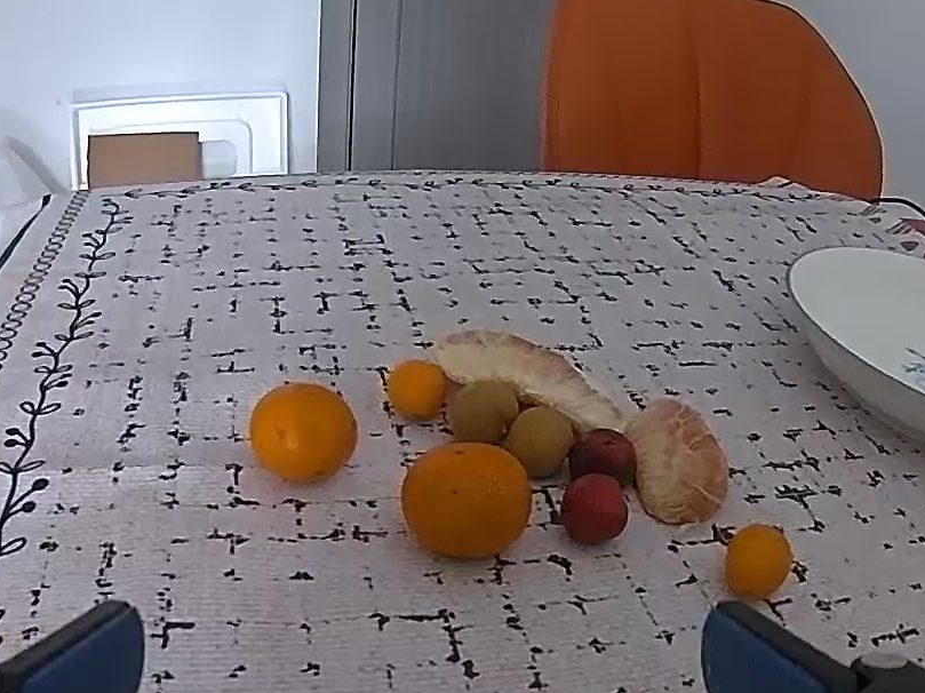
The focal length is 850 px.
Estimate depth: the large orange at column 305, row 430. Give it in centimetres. 30.0 cm.
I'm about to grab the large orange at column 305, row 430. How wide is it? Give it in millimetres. About 39 mm across.
